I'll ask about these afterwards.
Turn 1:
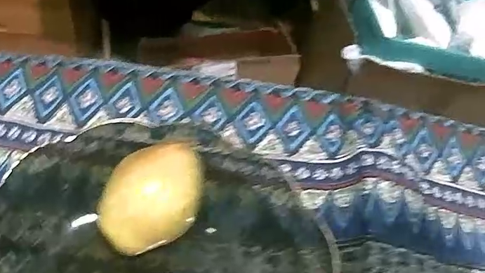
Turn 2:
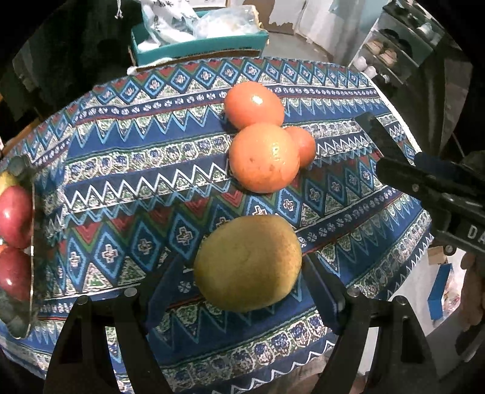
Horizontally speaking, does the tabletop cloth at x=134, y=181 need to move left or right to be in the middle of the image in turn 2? Right.
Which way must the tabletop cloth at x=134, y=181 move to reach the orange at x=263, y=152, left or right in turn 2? Right.
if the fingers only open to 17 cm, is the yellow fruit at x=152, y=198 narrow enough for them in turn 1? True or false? True.
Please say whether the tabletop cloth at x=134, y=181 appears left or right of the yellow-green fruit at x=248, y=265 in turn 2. Left.
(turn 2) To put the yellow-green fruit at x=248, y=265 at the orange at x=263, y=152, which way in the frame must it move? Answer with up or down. Up.
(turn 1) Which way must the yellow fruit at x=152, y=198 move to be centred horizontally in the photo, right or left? Right.
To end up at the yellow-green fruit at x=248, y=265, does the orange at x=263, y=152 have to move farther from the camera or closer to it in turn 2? Closer.
